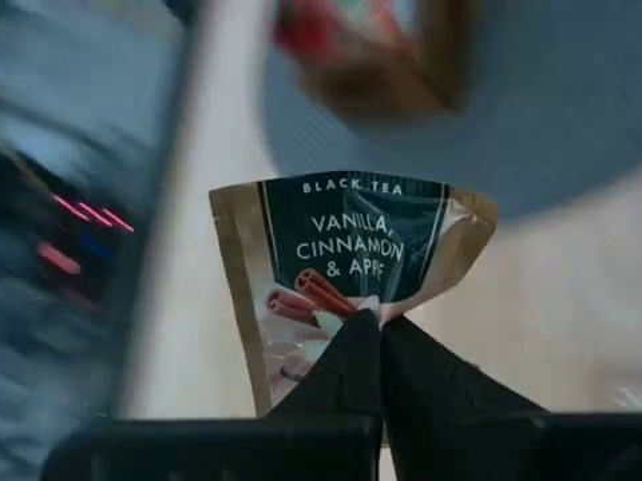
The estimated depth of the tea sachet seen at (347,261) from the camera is 4 in.
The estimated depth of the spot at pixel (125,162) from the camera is 98 in.
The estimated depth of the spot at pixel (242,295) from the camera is 4 in.
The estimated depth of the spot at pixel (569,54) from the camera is 8 in.
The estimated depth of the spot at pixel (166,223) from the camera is 16 in.
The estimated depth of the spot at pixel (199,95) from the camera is 16 in.
